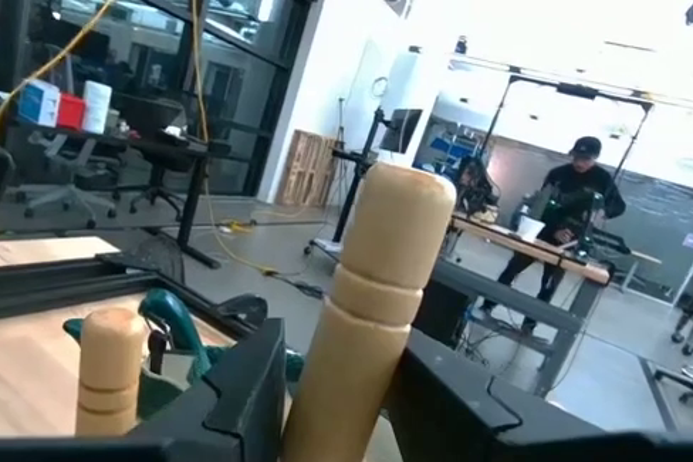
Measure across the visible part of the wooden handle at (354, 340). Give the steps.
True size ~ 1.6 cm
Opposite edges: (317, 328), (399, 355)
Size in pixels = sqrt((399 - 317)**2 + (355 - 328)**2) = 86 px
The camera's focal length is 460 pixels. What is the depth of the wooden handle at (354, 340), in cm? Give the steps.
Distance from the camera = focal length * true size / size in pixels = 460 * 1.6 / 86 = 8.6 cm
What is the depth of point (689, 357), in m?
3.991
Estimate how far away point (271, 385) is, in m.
0.081
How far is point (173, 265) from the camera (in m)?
1.734
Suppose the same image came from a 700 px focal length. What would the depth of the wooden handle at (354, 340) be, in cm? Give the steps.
Distance from the camera = focal length * true size / size in pixels = 700 * 1.6 / 86 = 13.0 cm
